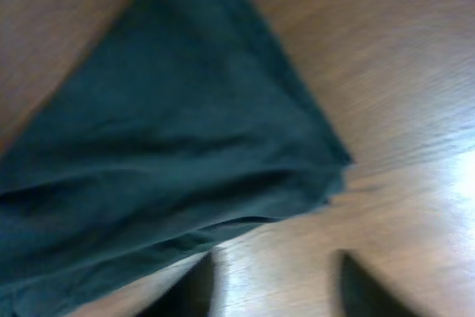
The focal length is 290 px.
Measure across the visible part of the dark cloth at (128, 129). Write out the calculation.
Actual size ≈ 20.3 cm
Edges: (95, 49), (182, 257)
Size in pixels = sqrt((182 - 95)^2 + (257 - 49)^2) = 225 px
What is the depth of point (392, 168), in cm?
21.2
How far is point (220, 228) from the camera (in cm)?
26.5
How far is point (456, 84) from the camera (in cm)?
17.9
